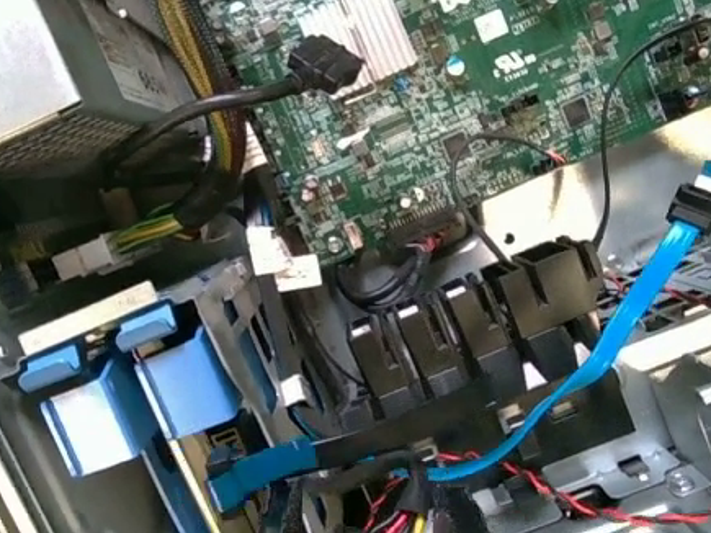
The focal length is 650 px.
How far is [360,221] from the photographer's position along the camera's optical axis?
0.320 meters

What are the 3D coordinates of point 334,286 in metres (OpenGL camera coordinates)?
(-0.011, -0.011, -0.337)

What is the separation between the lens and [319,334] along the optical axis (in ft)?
1.085

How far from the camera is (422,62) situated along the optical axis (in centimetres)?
30.9

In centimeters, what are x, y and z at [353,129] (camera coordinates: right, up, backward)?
(-0.1, 6.6, -31.2)

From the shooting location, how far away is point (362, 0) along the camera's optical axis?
0.297m

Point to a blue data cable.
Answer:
(610, 334)

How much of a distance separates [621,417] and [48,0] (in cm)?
23.9

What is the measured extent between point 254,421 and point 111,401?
0.141ft

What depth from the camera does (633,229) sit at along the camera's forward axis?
1.097ft

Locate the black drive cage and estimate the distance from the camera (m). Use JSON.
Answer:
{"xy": [479, 334], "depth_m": 0.251}

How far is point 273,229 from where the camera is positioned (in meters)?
0.266

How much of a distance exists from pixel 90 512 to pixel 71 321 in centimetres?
7.4

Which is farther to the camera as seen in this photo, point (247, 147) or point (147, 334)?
point (247, 147)

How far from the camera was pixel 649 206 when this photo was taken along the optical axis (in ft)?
1.092

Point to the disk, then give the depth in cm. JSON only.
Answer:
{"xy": [126, 389], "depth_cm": 19.6}

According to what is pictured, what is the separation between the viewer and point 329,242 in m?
0.319

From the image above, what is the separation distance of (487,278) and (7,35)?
184 mm

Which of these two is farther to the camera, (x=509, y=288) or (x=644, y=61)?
(x=644, y=61)
